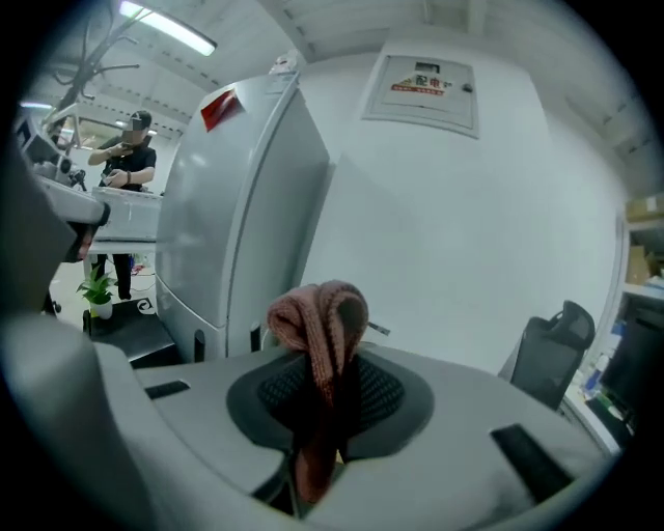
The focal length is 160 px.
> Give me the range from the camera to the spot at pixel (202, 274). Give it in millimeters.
approximately 392 millimetres
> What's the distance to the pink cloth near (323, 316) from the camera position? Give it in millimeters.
approximately 84 millimetres
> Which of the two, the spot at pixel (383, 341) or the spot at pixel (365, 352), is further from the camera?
the spot at pixel (383, 341)
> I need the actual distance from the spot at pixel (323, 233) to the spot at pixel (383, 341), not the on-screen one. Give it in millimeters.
approximately 463 millimetres
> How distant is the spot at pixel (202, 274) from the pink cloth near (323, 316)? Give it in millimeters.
approximately 497 millimetres
